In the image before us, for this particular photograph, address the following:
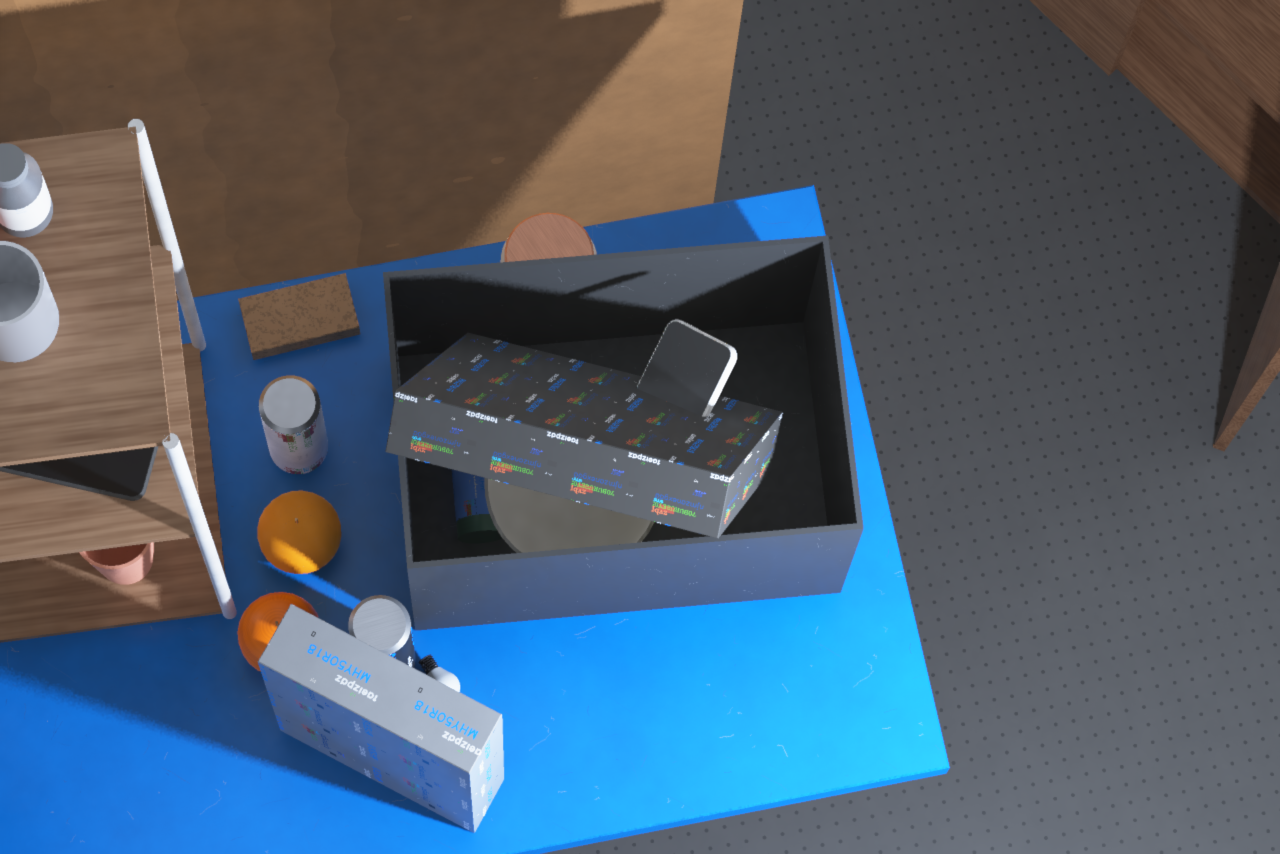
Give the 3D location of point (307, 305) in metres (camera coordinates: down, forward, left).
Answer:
(-0.110, 3.116, 0.300)

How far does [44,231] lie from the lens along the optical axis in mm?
2590

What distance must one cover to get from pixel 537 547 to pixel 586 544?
44 mm

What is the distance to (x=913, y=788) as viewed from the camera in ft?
12.72

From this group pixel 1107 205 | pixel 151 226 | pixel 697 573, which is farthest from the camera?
pixel 1107 205

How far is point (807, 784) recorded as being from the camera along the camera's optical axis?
3.03m

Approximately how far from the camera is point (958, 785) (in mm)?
3880

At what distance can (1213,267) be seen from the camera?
4.07m

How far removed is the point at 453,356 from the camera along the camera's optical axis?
2.92 metres

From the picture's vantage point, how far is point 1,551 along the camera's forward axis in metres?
2.79

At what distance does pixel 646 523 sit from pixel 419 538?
215 mm

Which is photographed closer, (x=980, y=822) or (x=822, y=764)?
(x=822, y=764)

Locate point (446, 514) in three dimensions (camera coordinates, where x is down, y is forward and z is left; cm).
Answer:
(7.8, 308.4, 17.3)

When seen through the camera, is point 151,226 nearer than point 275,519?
No

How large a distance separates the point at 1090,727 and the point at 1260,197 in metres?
0.68

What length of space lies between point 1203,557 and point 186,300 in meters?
1.45

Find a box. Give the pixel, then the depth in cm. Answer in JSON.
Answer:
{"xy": [582, 434], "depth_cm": 278.9}

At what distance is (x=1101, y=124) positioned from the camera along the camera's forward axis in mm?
4117
